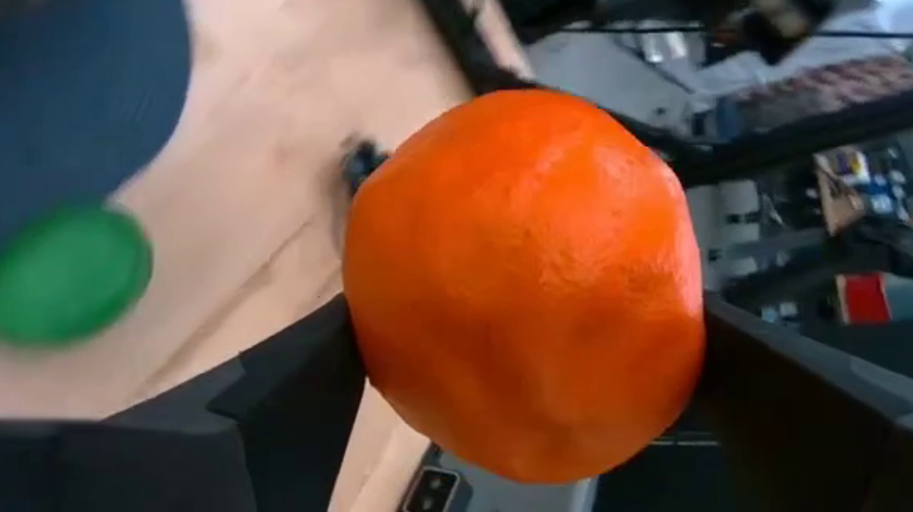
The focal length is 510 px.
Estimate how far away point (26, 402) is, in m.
0.266
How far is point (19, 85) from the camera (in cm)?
29.1
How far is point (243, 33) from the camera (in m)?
0.416
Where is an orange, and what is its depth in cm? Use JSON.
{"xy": [522, 285], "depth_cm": 7.7}
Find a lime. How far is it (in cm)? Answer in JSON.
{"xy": [63, 273], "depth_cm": 24.2}
